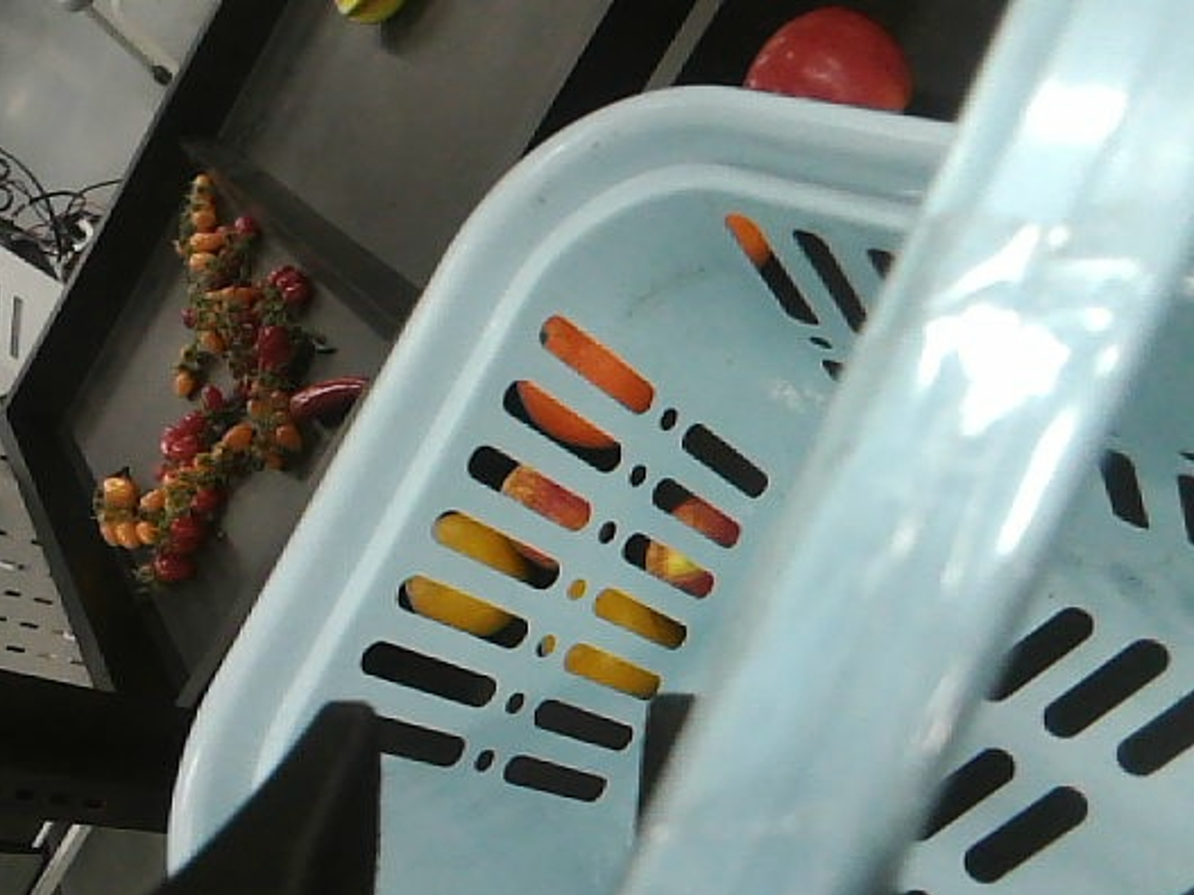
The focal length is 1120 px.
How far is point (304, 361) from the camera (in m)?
1.05
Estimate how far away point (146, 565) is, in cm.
111.9
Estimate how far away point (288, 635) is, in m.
0.24
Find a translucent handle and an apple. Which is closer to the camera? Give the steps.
Translucent handle: at (1109, 125), depth ≈ 7.0 cm
Apple: at (830, 55), depth ≈ 59.9 cm
Depths: 7.0 < 59.9
Closer: translucent handle
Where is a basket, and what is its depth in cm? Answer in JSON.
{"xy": [694, 248], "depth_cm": 23.4}
